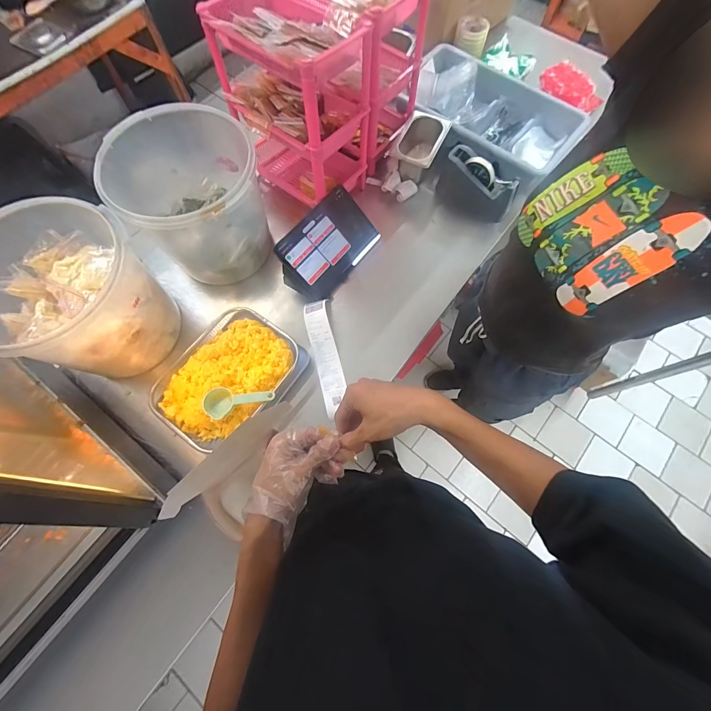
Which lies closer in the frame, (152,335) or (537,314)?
(537,314)

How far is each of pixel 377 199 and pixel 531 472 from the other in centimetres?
83.5

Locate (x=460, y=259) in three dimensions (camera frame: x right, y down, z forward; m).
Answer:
(0.271, -0.247, 0.848)

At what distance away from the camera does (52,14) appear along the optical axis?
1.179 meters

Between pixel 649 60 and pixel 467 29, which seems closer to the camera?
pixel 649 60

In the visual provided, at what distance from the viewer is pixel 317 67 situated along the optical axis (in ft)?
1.860

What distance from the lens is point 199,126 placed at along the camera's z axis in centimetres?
74.2

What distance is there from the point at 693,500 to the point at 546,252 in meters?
1.678

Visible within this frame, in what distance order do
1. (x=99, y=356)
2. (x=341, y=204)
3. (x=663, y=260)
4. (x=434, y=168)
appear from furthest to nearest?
(x=434, y=168)
(x=341, y=204)
(x=99, y=356)
(x=663, y=260)

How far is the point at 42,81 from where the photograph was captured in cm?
116.2

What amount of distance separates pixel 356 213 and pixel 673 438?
1759 mm

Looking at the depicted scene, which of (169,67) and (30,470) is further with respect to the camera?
(169,67)

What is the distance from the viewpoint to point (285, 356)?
722 mm

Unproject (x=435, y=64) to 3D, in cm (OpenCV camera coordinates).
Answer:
(23.6, -86.1, 97.5)

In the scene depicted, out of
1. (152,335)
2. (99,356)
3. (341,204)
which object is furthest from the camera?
(341,204)

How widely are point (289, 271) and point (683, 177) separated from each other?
2.169 feet

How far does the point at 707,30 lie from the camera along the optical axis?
355mm

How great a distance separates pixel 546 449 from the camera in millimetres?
1499

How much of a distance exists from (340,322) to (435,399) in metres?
0.445

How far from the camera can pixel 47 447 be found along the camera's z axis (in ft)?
1.738

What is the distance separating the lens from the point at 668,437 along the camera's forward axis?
149.9 cm

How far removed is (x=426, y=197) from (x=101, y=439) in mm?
954

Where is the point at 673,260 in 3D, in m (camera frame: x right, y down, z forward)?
(0.359, -0.107, 0.372)
